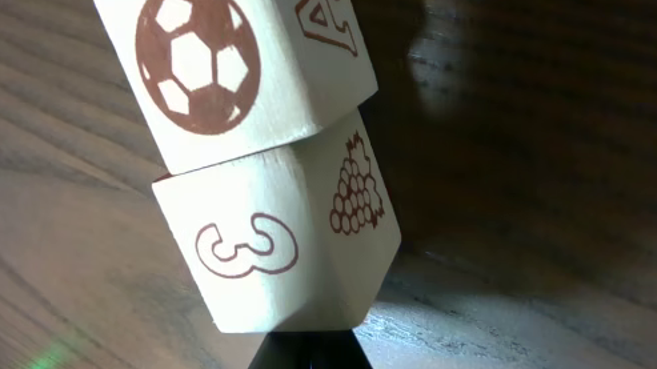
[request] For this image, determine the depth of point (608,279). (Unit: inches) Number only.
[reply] 3.1
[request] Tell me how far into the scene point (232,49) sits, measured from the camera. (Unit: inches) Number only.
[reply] 2.2
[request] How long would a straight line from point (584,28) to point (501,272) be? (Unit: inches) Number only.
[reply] 1.8
